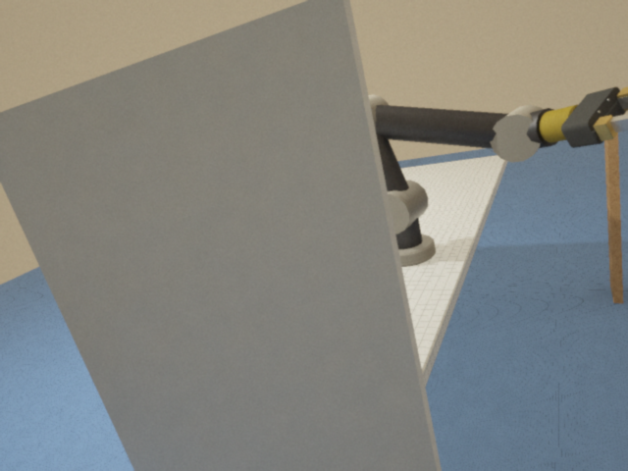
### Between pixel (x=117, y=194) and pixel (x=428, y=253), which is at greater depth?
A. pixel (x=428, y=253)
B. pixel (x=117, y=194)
A

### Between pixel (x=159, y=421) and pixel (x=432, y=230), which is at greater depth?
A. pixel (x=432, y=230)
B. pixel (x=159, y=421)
A

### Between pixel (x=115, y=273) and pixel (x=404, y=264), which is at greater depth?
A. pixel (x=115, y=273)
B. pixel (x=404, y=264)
B

